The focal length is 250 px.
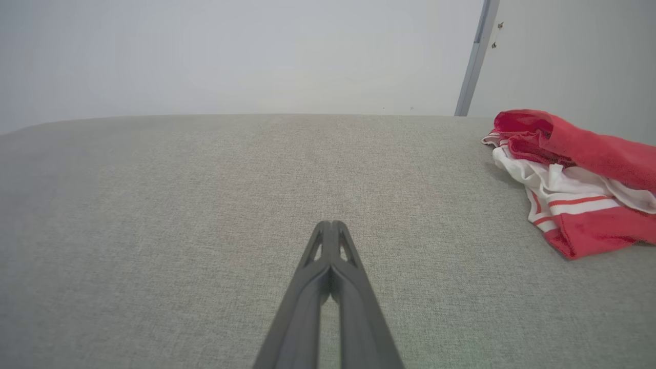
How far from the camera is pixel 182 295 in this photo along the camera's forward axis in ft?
0.579

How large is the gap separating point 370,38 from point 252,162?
15.42 inches

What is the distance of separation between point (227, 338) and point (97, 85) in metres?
0.740

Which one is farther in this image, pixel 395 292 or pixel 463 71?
pixel 463 71

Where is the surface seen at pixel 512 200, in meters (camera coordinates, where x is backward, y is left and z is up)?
(-0.235, -0.174, -0.015)

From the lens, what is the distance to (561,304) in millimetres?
162

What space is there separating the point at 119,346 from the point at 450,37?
0.650 meters

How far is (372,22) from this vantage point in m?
0.496

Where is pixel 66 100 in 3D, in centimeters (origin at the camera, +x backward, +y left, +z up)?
(-61.4, 65.7, 21.3)

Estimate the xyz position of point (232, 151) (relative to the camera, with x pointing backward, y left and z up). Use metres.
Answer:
(-0.312, 0.115, 0.040)

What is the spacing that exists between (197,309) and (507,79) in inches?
29.92

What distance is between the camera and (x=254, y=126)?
0.375 meters

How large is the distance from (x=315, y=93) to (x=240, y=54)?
18.0cm

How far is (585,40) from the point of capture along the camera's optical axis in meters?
0.543

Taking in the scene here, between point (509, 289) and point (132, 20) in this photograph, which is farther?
point (132, 20)

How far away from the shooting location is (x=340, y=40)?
1.702 feet

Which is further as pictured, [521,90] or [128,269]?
[521,90]

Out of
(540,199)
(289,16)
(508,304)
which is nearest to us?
(508,304)

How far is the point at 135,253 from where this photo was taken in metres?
0.203

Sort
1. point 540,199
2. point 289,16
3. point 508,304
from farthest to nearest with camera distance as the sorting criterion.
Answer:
point 289,16 → point 540,199 → point 508,304

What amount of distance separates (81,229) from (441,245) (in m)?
0.317

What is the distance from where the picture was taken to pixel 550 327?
15.2 centimetres

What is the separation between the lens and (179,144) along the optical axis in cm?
33.5
